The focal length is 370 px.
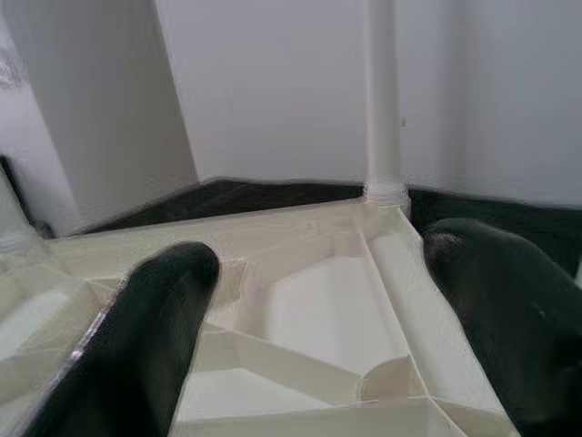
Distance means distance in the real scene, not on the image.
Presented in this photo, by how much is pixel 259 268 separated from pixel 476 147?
13.10 inches

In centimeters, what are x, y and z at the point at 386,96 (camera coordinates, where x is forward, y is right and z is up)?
(38.6, 10.0, 12.3)

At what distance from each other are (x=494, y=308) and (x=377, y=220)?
34.3 centimetres

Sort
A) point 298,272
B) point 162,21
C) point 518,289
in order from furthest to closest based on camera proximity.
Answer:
point 162,21, point 298,272, point 518,289

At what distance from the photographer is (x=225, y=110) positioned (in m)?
0.796

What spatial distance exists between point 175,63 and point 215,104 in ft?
0.448

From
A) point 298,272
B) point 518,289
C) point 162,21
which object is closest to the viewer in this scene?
point 518,289

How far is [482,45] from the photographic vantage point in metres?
0.457

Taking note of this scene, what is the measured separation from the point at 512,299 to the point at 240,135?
30.16 inches

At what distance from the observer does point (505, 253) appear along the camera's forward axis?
0.237 ft

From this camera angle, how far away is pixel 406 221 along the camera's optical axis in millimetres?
399

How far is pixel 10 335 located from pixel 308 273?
0.906 ft

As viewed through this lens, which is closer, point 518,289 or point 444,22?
point 518,289

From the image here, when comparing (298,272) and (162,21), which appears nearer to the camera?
(298,272)

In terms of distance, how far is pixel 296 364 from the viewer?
0.227 metres

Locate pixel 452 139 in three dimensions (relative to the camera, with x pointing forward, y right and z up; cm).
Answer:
(50.7, 22.1, 10.2)

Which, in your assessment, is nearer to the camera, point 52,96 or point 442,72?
point 442,72

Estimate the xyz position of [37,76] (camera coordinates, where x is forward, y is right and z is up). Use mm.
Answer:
(912, -632, 340)

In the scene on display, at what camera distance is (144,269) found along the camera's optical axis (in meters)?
0.077

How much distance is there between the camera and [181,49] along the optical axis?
811 millimetres

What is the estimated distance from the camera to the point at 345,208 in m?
0.410

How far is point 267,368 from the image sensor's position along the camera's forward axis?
240 millimetres

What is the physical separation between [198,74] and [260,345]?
71.3 centimetres
